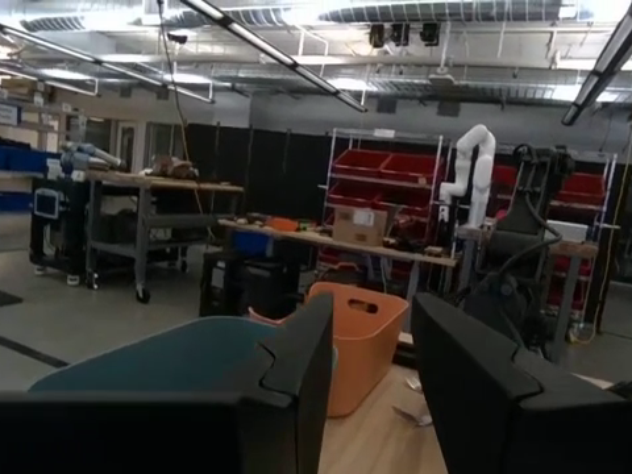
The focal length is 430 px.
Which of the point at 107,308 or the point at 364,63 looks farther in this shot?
the point at 364,63

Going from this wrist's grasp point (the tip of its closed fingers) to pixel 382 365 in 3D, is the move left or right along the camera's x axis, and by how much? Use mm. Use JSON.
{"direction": "right", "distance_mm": 88}

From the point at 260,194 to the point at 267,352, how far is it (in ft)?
14.487

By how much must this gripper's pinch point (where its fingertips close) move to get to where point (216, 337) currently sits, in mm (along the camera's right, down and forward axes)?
(-141, 107, 435)

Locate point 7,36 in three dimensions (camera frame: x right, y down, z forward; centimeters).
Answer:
(-332.6, -217.0, 478.4)

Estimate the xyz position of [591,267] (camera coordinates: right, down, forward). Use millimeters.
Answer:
(2041, 228, 3015)

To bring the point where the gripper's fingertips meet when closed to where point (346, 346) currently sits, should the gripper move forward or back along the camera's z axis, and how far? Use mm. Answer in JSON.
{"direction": "forward", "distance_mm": 417}

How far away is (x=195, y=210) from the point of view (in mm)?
3884

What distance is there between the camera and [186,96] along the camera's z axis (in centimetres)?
512.0

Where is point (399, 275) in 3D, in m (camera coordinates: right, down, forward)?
(0.655, 0.302, 3.294)

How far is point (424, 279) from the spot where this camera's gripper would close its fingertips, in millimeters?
2979

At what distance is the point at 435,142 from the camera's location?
11.819 feet

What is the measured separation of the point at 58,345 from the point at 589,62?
4.212m

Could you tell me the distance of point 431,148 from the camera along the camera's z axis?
142.74 inches

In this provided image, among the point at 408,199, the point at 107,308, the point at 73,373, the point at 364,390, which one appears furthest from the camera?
the point at 408,199

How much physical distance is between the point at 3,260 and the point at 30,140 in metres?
1.495

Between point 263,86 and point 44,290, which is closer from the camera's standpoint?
point 44,290

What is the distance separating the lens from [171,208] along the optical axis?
3.801 meters

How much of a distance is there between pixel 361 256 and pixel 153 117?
10.441 feet

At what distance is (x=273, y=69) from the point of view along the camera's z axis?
182.38 inches

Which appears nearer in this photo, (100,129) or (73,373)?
(73,373)

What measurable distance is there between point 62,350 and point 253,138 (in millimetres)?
2743

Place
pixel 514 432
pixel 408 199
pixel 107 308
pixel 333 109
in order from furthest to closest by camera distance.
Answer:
pixel 333 109 → pixel 408 199 → pixel 107 308 → pixel 514 432

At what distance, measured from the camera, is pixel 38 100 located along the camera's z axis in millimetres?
5122

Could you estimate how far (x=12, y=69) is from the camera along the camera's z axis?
5047mm

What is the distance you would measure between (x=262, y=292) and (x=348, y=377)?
2535 millimetres

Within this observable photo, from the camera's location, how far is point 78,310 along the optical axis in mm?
3132
